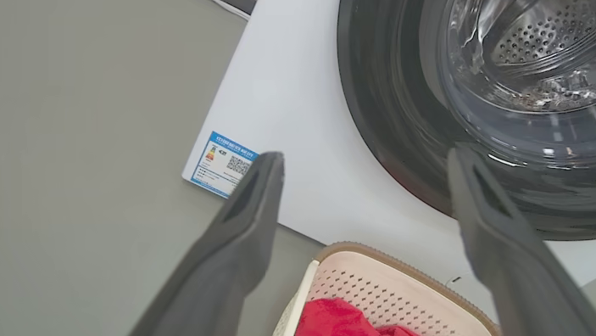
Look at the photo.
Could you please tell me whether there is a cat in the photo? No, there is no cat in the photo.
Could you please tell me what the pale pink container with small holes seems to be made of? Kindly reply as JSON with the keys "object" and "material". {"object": "pale pink container with small holes", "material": "plastic"}
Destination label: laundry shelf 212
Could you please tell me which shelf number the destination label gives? The destination label gives shelf number 212.
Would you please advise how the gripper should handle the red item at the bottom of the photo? Please pinch a fold of the red item gently and lift it slowly so that it doesn't snag.
Find the distance between the point at (x=81, y=299) and the basket at (x=409, y=301). Answer in a sentence. The 3D distance between the point at (x=81, y=299) and the basket at (x=409, y=301) comes to 41.7 cm.
